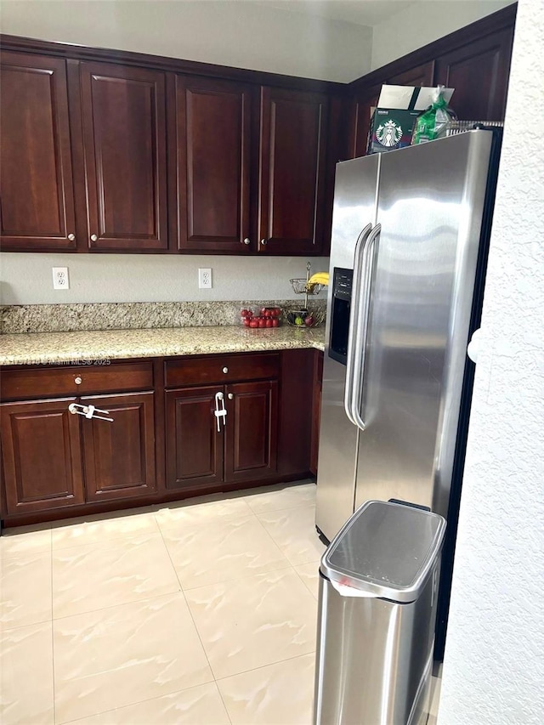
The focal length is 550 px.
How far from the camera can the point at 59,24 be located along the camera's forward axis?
8.94 ft

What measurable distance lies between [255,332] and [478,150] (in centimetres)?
178

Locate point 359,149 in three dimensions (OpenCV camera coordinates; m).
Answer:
(0.47, -1.16, 2.98)

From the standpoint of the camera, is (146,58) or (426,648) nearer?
(426,648)

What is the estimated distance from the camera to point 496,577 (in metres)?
0.72

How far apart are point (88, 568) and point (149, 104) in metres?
2.17

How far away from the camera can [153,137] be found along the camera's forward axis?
270cm

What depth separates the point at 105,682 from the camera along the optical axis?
1.77 meters

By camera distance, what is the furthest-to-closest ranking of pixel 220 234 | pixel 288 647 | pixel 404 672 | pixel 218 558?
pixel 220 234
pixel 218 558
pixel 288 647
pixel 404 672

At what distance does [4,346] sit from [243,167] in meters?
1.49

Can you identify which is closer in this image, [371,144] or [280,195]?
[371,144]

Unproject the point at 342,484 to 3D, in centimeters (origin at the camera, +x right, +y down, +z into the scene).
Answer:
(30, 53, 236)

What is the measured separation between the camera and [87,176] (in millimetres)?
2629

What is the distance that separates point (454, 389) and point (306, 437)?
151 centimetres

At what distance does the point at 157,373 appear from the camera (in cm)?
268

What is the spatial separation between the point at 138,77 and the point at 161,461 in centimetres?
187

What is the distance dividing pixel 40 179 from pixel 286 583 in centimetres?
212

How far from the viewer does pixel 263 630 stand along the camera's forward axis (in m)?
2.02

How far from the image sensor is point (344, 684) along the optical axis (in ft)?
3.79

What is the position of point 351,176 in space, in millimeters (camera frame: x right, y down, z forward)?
(307, -720, 2125)

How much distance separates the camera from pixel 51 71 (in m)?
2.49

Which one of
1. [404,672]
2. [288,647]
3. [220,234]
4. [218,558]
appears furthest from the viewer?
[220,234]

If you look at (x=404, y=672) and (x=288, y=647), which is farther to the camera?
(x=288, y=647)
